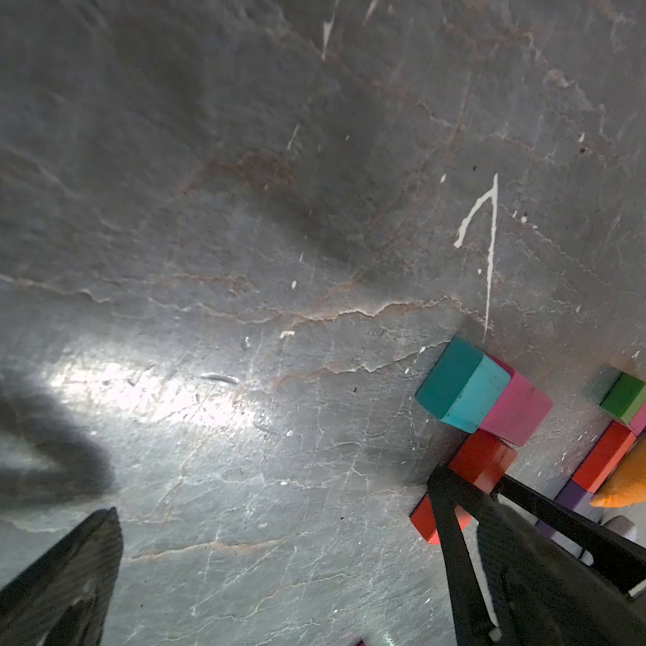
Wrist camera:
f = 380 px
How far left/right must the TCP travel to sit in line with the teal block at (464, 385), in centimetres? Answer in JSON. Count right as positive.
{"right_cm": 6.2}
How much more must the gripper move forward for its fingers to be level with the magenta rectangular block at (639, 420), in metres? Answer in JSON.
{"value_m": 0.179}
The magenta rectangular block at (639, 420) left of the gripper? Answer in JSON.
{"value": false}
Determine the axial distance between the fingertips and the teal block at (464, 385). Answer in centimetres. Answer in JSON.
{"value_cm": 5.4}
